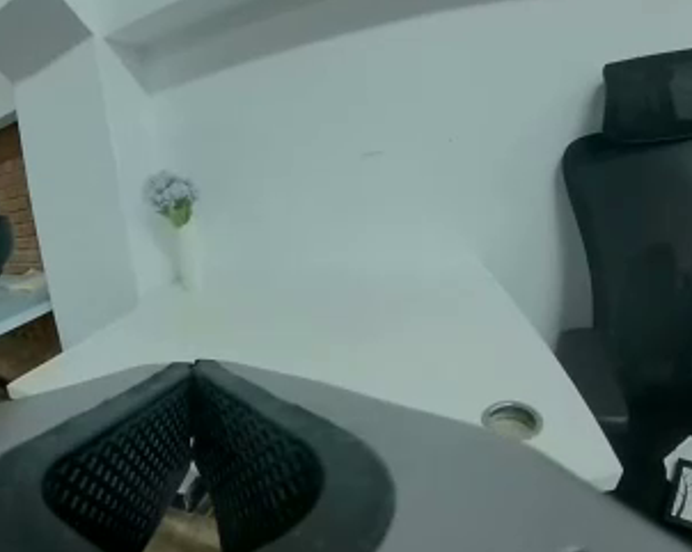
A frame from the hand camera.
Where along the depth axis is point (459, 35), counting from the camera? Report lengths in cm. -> 68 cm
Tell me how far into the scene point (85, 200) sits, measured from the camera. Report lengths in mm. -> 696 mm
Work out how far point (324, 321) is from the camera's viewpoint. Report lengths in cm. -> 67 cm
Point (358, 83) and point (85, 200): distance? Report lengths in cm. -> 75 cm
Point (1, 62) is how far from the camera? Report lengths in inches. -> 20 in
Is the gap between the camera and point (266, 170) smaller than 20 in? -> no
